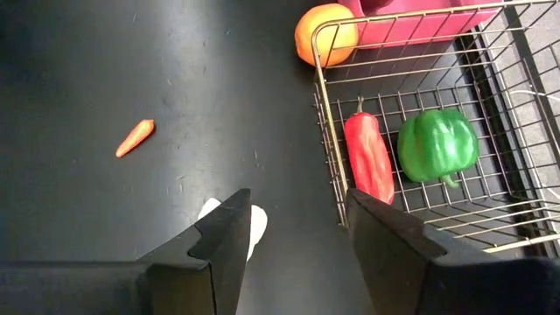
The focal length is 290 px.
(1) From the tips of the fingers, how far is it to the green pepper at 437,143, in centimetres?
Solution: approximately 24.4 centimetres
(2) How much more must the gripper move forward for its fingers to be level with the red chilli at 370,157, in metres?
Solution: approximately 0.210 metres
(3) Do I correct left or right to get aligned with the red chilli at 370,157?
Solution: right
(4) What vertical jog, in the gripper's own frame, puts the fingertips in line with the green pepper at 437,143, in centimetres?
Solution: 3.7 centimetres down
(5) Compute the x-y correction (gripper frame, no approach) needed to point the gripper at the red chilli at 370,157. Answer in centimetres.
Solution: 9.4 centimetres right / 6.2 centimetres down
